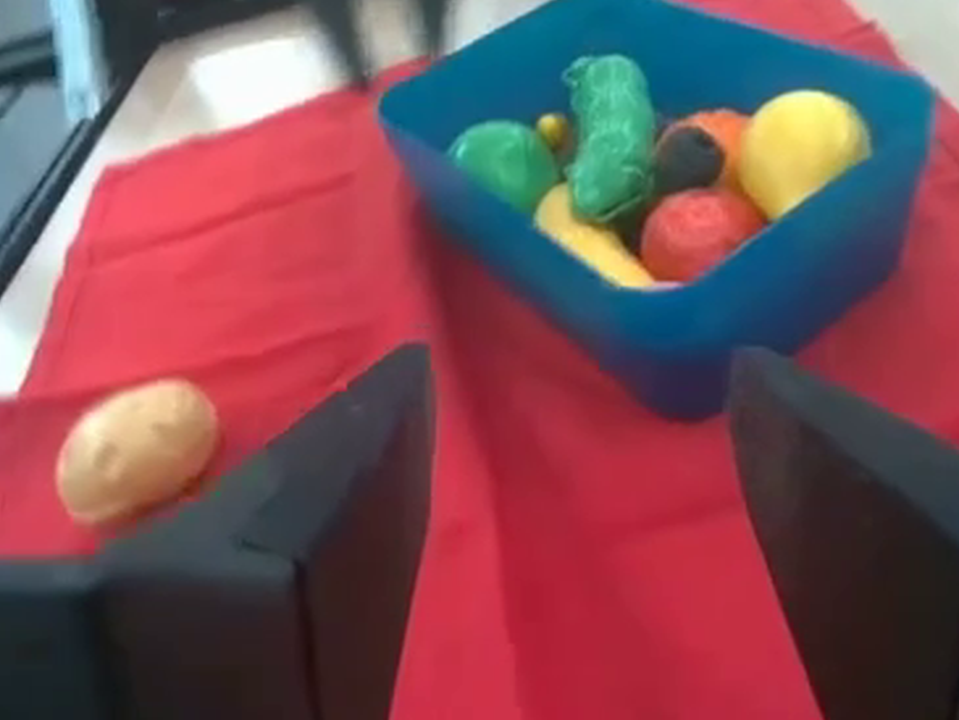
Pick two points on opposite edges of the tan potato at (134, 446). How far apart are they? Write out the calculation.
Physical size ≈ 4.1 cm
Opposite edges: (113, 395), (157, 502)
Size in the image = sqrt((157 - 113)^2 + (502 - 395)^2) = 116 px
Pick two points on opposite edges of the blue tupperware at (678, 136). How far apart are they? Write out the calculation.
Physical size ≈ 13.7 cm
Opposite edges: (534, 303), (768, 34)
Size in the image = sqrt((768 - 534)^2 + (303 - 34)^2) = 357 px
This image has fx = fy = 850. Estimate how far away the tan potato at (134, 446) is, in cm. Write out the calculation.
Distance from the camera = focal length * physical size / size in the image = 850 * 4.1 / 116 = 30.0 cm
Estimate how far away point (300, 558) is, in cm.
5.7
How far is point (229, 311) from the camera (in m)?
0.382
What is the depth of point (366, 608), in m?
0.072
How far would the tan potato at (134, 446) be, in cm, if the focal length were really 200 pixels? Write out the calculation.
Distance from the camera = focal length * physical size / size in the image = 200 * 4.1 / 116 = 7.1 cm
